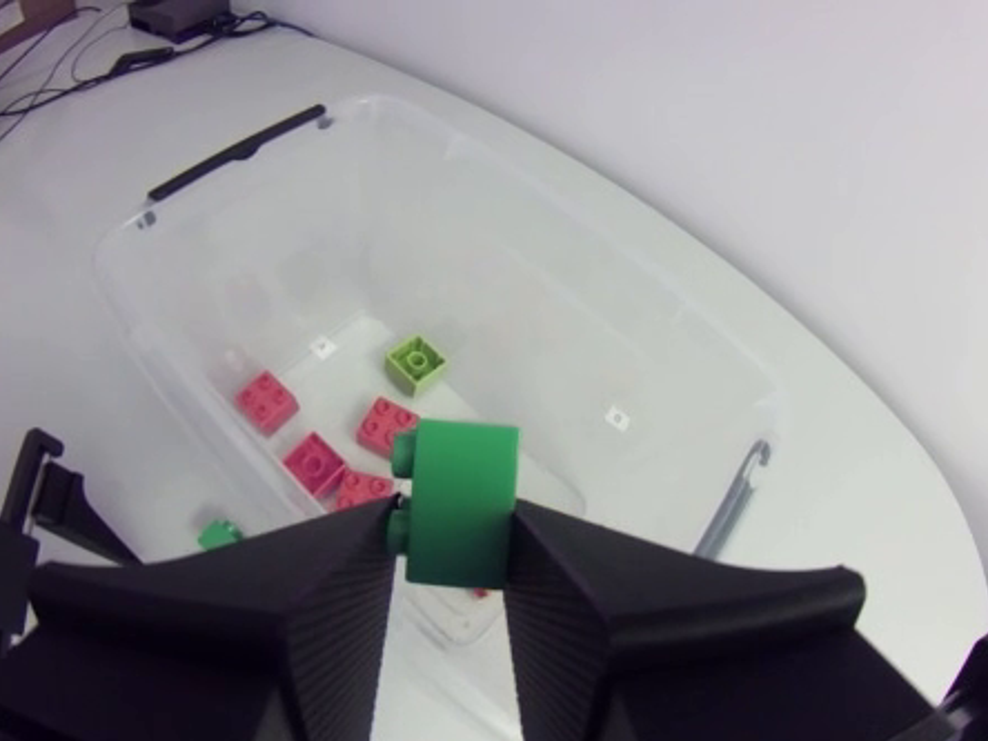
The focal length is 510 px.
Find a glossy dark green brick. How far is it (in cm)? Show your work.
Location: (461, 504)
Endpoints: (445, 585), (457, 421)
Apparent span = sqrt((457 - 445)^2 + (585 - 421)^2) = 164 px
Physical span: about 3.2 cm
Distance from the camera = focal length * physical span / apparent span = 510 * 3.2 / 164 = 10.0 cm
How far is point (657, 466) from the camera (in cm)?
26.0
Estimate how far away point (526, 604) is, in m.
0.076
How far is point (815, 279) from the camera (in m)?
0.440
